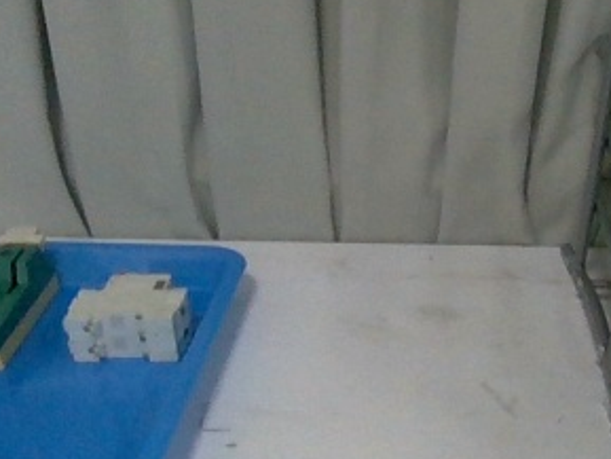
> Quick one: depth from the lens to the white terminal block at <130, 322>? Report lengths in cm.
About 58.0 centimeters from the camera.
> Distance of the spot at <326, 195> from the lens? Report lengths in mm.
Approximately 727 millimeters.
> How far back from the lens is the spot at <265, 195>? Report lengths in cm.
Around 73.2 centimeters.
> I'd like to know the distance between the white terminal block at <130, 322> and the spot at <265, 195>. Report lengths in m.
They're about 0.196 meters apart.
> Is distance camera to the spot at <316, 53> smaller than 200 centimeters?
yes
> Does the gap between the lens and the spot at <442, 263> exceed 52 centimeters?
yes
